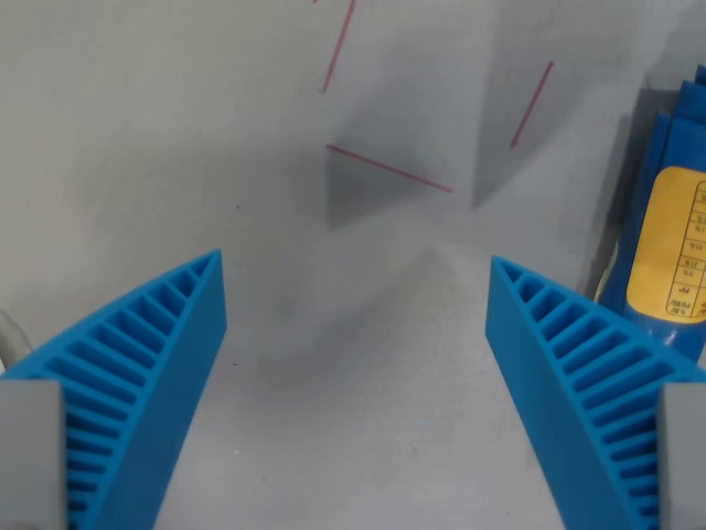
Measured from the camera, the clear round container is 25.8 centimetres away.
